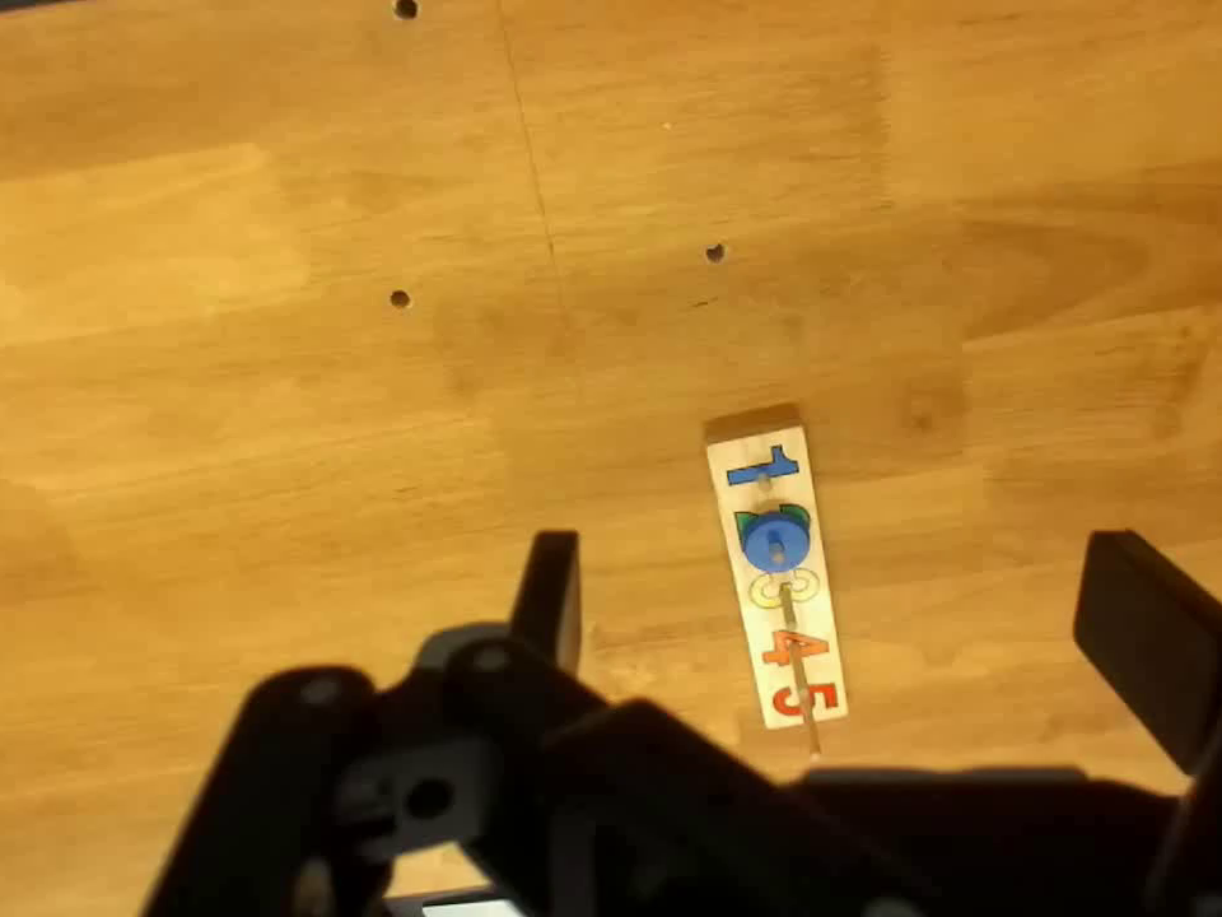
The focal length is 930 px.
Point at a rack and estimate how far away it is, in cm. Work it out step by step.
Position in the image: (759, 625)
Endpoints: (738, 594), (828, 578)
Span in the image = sqrt((828 - 738)^2 + (594 - 578)^2) = 91 px
Real span: about 5.4 cm
Depth = focal length * real span / span in the image = 930 * 5.4 / 91 = 55.2 cm
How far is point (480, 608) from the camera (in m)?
0.57
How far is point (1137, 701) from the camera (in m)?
0.14
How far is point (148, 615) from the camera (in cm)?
56.8
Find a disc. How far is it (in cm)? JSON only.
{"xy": [770, 544], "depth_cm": 53.0}
